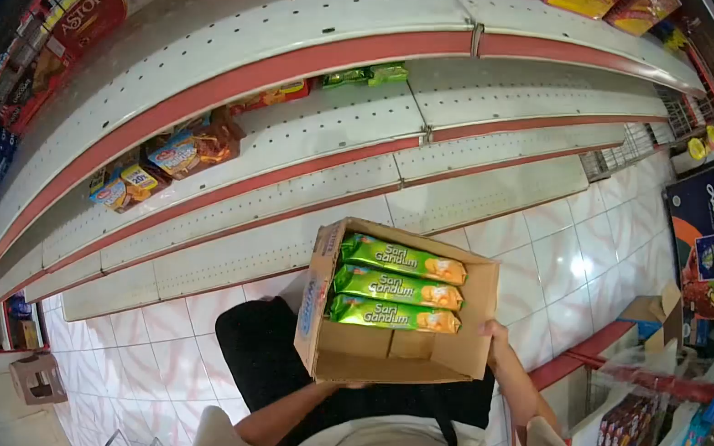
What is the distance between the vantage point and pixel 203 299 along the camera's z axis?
3.216 ft

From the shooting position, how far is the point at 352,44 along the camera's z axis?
179 millimetres

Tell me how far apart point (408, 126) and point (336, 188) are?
0.27 meters

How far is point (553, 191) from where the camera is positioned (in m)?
0.90

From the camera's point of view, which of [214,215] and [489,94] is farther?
[214,215]

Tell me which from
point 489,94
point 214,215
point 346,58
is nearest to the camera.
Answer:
point 346,58

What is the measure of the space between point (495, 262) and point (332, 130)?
308 millimetres

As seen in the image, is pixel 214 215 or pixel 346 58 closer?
pixel 346 58

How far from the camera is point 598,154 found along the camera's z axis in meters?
1.03

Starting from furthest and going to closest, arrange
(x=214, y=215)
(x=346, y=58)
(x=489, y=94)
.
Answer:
(x=214, y=215) > (x=489, y=94) > (x=346, y=58)

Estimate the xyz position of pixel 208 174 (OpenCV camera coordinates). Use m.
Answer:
(-0.213, -0.070, 0.360)

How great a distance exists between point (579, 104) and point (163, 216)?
783 millimetres

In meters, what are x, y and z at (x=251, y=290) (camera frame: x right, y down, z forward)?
(-0.399, 0.252, 0.988)

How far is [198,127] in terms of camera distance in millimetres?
294

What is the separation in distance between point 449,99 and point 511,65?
16.2 centimetres

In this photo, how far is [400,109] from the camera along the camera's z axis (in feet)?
1.24

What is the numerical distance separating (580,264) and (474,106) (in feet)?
3.82

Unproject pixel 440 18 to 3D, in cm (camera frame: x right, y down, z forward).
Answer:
(6.5, -16.7, 17.5)

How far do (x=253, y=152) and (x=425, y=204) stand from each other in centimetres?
62.3

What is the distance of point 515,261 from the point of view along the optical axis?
1.00 meters

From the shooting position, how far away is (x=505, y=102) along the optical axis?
0.38 meters

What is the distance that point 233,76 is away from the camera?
177mm
